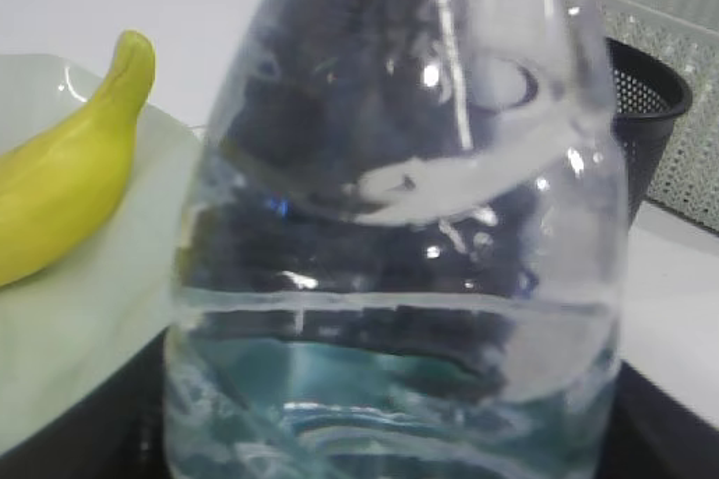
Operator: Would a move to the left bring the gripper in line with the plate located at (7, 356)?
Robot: Yes.
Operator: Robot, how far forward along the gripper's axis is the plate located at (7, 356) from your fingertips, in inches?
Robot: 2.8
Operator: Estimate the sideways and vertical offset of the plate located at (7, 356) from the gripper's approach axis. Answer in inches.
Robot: 4.2 to the left and 1.8 down
